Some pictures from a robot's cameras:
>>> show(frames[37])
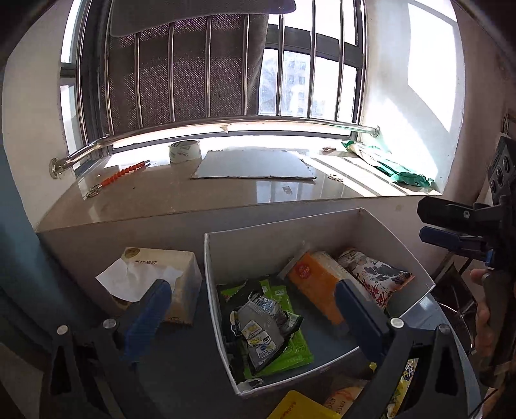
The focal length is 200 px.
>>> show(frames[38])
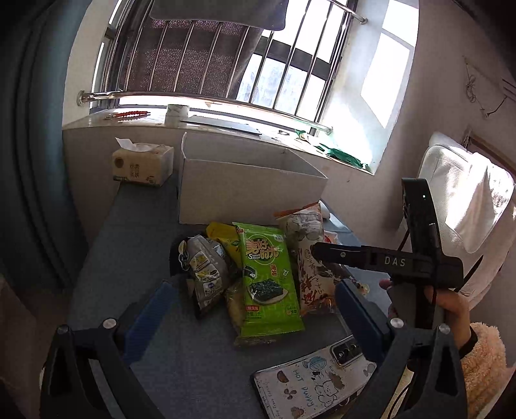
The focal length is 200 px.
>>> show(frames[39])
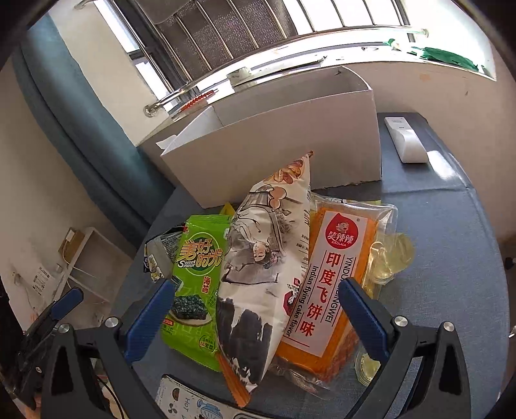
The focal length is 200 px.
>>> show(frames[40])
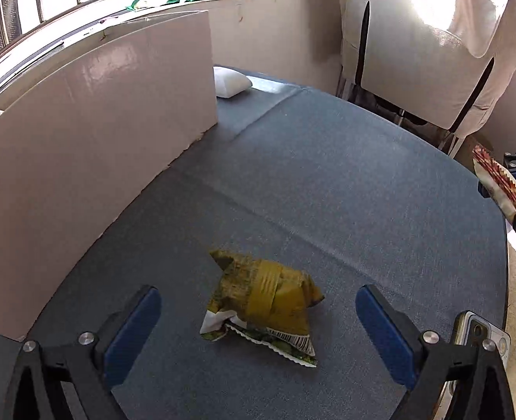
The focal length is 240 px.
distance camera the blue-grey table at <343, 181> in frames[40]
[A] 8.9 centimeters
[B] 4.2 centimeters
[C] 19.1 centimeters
C
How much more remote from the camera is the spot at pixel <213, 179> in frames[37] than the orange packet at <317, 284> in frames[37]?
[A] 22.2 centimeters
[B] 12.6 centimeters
B
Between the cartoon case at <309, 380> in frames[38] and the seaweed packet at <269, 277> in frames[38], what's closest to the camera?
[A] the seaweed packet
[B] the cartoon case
B
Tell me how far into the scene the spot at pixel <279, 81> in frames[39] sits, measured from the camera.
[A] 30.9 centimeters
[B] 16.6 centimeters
A
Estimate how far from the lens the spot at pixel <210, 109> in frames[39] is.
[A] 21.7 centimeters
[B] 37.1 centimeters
B
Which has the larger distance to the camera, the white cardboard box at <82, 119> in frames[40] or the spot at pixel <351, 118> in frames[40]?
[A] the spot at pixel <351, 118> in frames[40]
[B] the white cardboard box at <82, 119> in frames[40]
A
